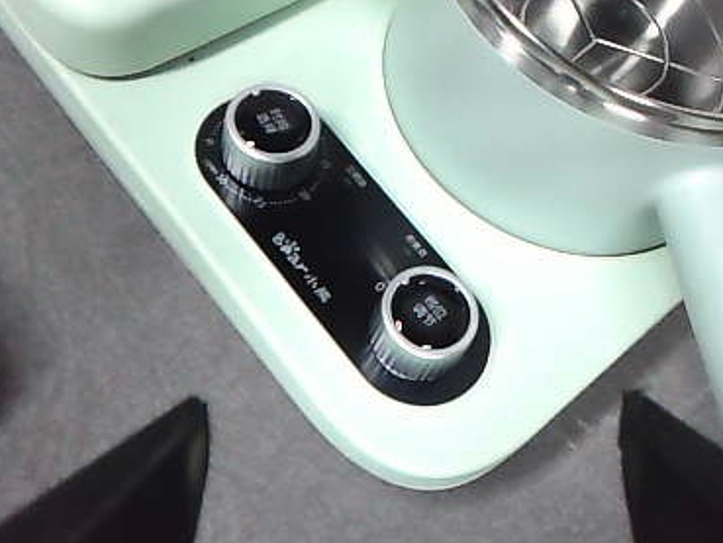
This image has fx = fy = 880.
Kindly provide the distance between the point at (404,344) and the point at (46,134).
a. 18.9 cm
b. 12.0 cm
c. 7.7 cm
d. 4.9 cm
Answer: a
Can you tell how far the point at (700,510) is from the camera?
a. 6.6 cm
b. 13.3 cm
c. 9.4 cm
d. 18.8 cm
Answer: c
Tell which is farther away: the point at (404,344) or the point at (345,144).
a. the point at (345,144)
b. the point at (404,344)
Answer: a
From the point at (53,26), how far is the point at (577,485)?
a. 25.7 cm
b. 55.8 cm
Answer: a
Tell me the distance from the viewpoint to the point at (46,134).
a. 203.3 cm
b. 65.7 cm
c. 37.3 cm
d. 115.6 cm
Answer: c
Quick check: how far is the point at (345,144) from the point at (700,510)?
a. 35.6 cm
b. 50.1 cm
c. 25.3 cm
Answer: c
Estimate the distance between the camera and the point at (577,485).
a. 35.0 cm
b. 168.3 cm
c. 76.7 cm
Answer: a
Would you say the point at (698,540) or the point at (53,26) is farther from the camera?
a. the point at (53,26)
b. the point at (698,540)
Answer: a
